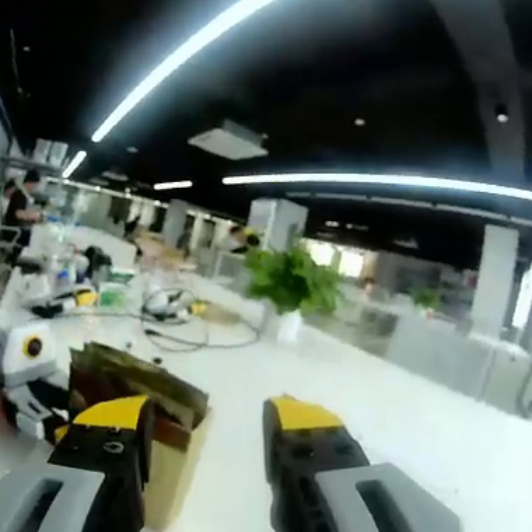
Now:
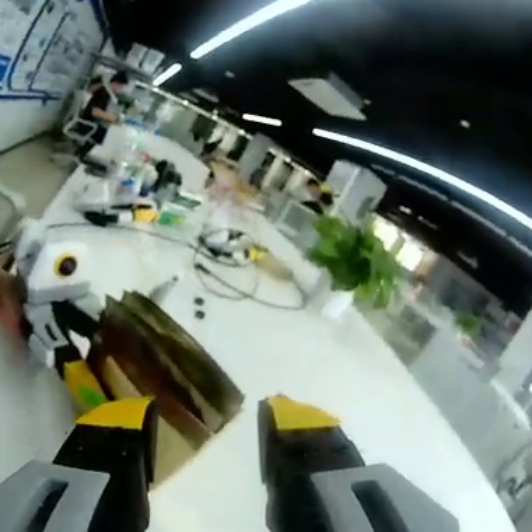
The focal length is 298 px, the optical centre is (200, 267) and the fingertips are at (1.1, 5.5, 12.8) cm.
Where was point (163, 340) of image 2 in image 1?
[129, 371]
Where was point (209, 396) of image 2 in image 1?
[179, 398]
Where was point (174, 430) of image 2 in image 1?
[160, 442]
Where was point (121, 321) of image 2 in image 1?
[88, 367]
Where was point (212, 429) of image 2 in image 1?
[189, 426]
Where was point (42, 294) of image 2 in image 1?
[17, 376]
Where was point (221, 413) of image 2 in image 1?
[192, 408]
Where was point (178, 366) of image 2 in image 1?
[144, 382]
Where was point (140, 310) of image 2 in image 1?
[102, 352]
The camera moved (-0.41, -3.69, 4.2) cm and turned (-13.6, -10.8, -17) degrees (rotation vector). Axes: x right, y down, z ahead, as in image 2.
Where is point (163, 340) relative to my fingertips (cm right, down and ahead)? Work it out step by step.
Same point in image 1: (129, 371)
Lens distortion: small
With the camera's turn undone = (129, 371) rotated by (13.6, 10.8, 17) degrees = (173, 280)
Parallax in y = 280 − 340 = -60 px
Pixels from centre = 280 − 267 = 13 px
Depth = (focal length × move down − pixels from centre × move ahead) / parallax = (298 × (-3.69) − 13 × 4.2) / (-60) = (-1099.62 − 54.6) / (-60) = -1154.22 / (-60) = 19.2 cm
Right of the camera ≈ -2.5 cm
Down from the camera ≈ 4.9 cm
From the fingertips = (right, down, depth) − fingertips = (-2.5, 4.9, 19.2) − (1.1, 5.5, 12.8) = (-3.6, -0.6, 6.4) cm
Would closing now pinch that exact spot? no
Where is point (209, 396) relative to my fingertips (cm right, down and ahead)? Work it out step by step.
Same point in image 1: (179, 398)
Lens distortion: small
With the camera's turn undone = (179, 398) rotated by (13.6, 10.8, 17) degrees = (210, 318)
Parallax in y = 318 − 396 = -78 px
Pixels from centre = 318 − 267 = 51 px
Depth = (focal length × move down − pixels from centre × move ahead) / parallax = (298 × (-3.69) − 51 × 4.2) / (-78) = (-1099.62 − 214.2) / (-78) = -1313.82 / (-78) = 16.8 cm
Right of the camera ≈ 0.5 cm
Down from the camera ≈ 7.8 cm
From the fingertips = (right, down, depth) − fingertips = (0.5, 7.8, 16.8) − (1.1, 5.5, 12.8) = (-0.6, 2.3, 4.0) cm
Would closing now pinch that exact spot? no
